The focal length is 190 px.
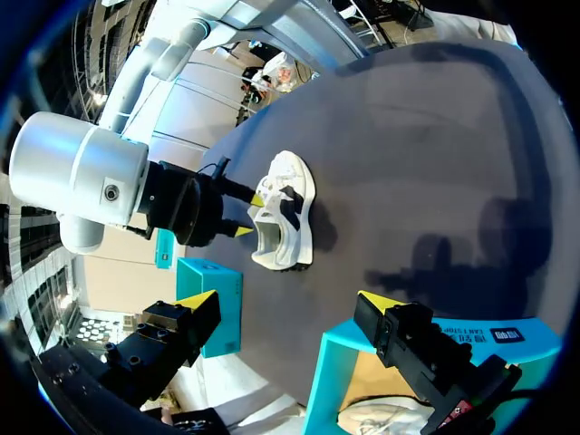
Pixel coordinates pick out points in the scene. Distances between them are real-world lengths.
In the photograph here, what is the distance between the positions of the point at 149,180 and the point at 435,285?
41.2cm

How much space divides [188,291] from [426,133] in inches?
40.04

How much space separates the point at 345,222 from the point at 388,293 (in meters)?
0.161

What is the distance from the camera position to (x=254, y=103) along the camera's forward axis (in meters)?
2.378

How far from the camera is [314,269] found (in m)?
0.407

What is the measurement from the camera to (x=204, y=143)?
2.152 meters

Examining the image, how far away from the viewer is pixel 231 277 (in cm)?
56.6

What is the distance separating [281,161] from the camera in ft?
1.407

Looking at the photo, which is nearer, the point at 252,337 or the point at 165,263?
the point at 252,337

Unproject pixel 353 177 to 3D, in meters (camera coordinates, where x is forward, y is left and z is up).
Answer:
(0.371, -0.135, 0.092)

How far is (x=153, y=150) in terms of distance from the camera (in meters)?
1.719

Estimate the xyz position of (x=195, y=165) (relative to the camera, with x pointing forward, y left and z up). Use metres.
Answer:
(2.134, 1.167, 0.711)

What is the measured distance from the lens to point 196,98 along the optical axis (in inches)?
76.98

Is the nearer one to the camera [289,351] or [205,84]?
[289,351]

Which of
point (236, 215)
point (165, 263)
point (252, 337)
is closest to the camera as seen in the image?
point (252, 337)

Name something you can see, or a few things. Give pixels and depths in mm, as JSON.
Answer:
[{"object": "table shoe", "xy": [283, 211], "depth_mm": 383}]

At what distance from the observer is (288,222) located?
1.251ft

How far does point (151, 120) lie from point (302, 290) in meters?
1.989
